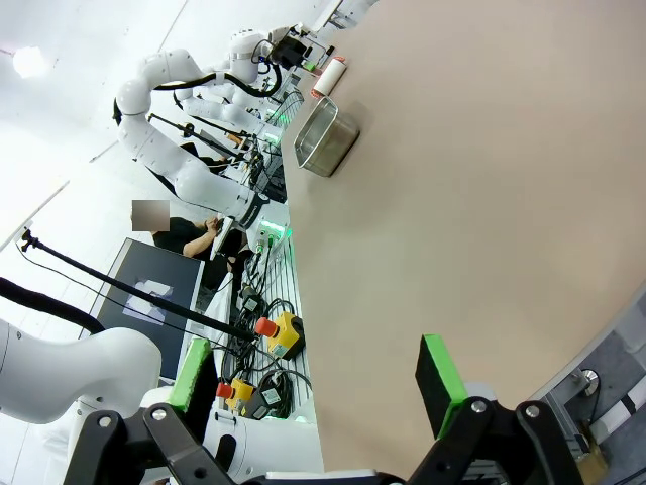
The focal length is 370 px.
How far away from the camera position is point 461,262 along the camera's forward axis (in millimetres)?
295

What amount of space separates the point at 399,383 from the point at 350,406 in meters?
0.068

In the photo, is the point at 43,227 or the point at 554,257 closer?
the point at 554,257

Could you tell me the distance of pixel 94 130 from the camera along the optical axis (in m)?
3.494

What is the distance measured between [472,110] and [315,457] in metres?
0.538

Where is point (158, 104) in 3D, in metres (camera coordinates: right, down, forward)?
(-1.813, -1.595, 3.548)

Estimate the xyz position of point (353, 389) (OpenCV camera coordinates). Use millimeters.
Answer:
(30, 139, 345)

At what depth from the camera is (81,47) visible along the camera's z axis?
3040mm

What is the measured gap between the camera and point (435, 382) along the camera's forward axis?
113mm

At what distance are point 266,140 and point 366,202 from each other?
6.384 ft

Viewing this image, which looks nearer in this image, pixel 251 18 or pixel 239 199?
pixel 239 199

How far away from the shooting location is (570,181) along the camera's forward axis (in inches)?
8.82

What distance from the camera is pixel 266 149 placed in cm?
228.3

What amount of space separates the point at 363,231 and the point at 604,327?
0.326 meters

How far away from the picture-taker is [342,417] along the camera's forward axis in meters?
0.338

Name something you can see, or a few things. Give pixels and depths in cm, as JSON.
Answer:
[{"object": "pan", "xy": [325, 136], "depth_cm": 59.4}]

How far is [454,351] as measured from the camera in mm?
262

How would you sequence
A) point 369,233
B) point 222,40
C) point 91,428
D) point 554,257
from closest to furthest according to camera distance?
point 91,428
point 554,257
point 369,233
point 222,40
